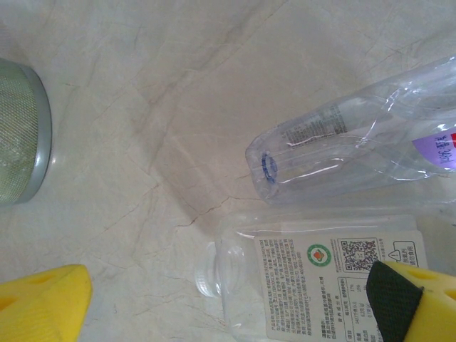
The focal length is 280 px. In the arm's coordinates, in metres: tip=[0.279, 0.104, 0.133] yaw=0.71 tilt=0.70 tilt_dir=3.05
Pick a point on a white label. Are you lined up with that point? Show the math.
White label: pixel (314, 274)
Going straight down, the gripper lands at: (294, 237)
Error right in the picture ≈ 0.011 m
Error up in the picture ≈ -0.020 m
Picture right, in the arm's axes = (cos(yaw), sin(yaw)) = (cos(0.71), sin(0.71)) = (0.758, 0.652)
Picture up, in the arm's axes = (-sin(yaw), cos(yaw)) = (-0.652, 0.758)
Move = error right · picture right + error up · picture up = 0.011 · (0.758, 0.652) + (-0.020) · (-0.652, 0.758) = (0.021, -0.008) m
Target = tip + move = (0.279, 0.104) + (0.021, -0.008) = (0.300, 0.096) m
Distance to move = √(0.021² + (-0.008)²) = 0.022 m
Lined up (within 0.02 m)? 0.022 ≥ 0.02, so no
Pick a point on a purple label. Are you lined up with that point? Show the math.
Purple label: pixel (437, 147)
Going straight down, the gripper lands at: (294, 237)
Error right in the picture ≈ 0.065 m
Error up in the picture ≈ 0.045 m
Picture right, in the arm's axes = (cos(yaw), sin(yaw)) = (cos(0.71), sin(0.71)) = (0.758, 0.652)
Picture up, in the arm's axes = (-sin(yaw), cos(yaw)) = (-0.652, 0.758)
Move = error right · picture right + error up · picture up = 0.065 · (0.758, 0.652) + 0.045 · (-0.652, 0.758) = (0.020, 0.076) m
Target = tip + move = (0.279, 0.104) + (0.020, 0.076) = (0.299, 0.180) m
Distance to move = √(0.020² + 0.076²) = 0.079 m
Lined up (within 0.02 m)? 0.079 ≥ 0.02, so no
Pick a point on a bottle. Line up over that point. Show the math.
Bottle: pixel (382, 135)
Going straight down, the gripper lands at: (294, 237)
Error right in the picture ≈ 0.043 m
Error up in the picture ≈ 0.059 m
Picture right, in the arm's axes = (cos(yaw), sin(yaw)) = (cos(0.71), sin(0.71)) = (0.758, 0.652)
Picture up, in the arm's axes = (-sin(yaw), cos(yaw)) = (-0.652, 0.758)
Move = error right · picture right + error up · picture up = 0.043 · (0.758, 0.652) + 0.059 · (-0.652, 0.758) = (-0.006, 0.073) m
Target = tip + move = (0.279, 0.104) + (-0.006, 0.073) = (0.273, 0.177) m
Distance to move = √((-0.006)² + 0.073²) = 0.073 m
Lined up already (within 0.02 m)? 0.073 ≥ 0.02, so no
